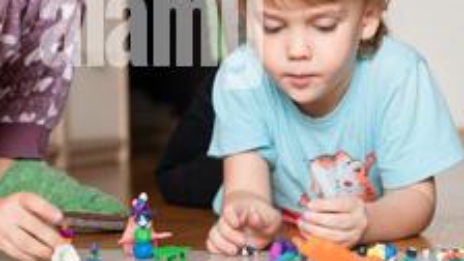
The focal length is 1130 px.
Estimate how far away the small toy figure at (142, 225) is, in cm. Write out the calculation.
Endpoints: (145, 192), (138, 259)
Physical size ≈ 6.7 cm
Apparent size = sqrt((145 - 138)^2 + (259 - 192)^2) = 67 px
Depth = focal length * physical size / apparent size = 1130 * 6.7 / 67 = 113.0 cm
